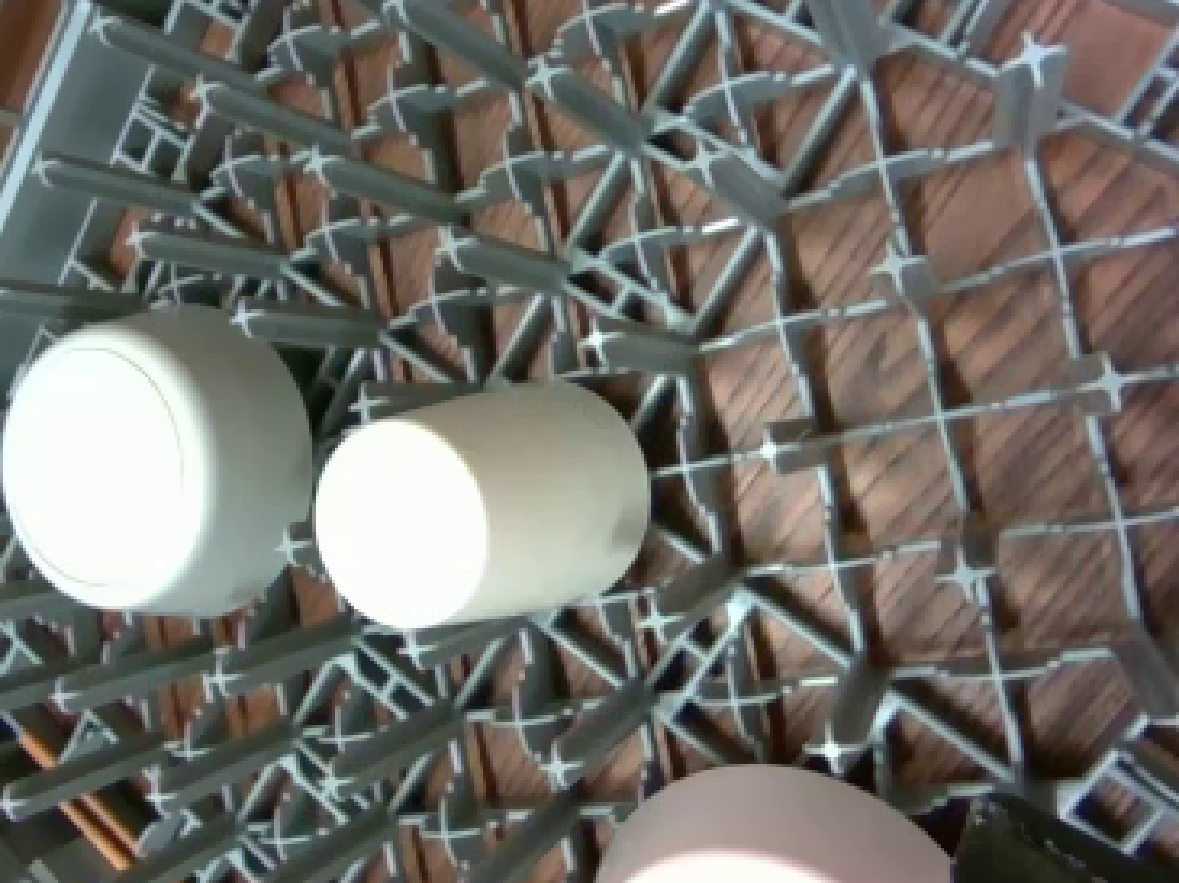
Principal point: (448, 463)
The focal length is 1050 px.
**where is the white cup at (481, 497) relative to the camera? answer as x, y, z in cm, using x right, y down, z forward.**
(0.9, 0.9, 26.8)

